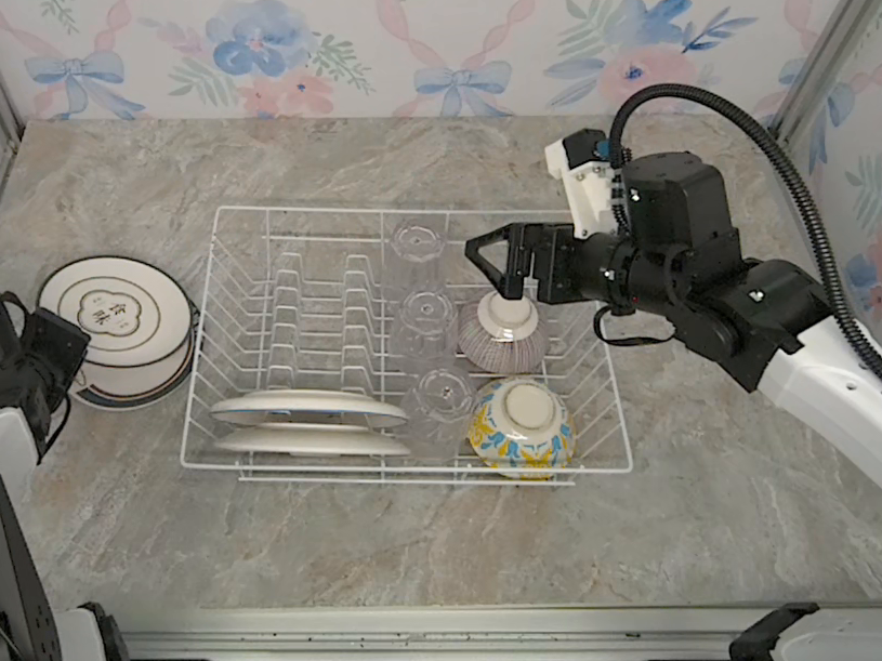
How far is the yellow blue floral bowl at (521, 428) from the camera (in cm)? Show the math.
Real size ~ 10.6 cm
Edges: (521, 378), (521, 479)
Size in pixels = 479 - 378 = 101 px
Focal length ~ 810 px
Depth = focal length * real size / size in pixels = 810 * 10.6 / 101 = 85.0 cm
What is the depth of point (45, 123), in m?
1.24
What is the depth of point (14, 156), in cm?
123.6
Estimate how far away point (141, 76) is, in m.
1.18
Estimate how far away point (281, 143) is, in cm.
121.1
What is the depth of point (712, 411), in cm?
94.4
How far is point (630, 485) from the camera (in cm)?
88.9
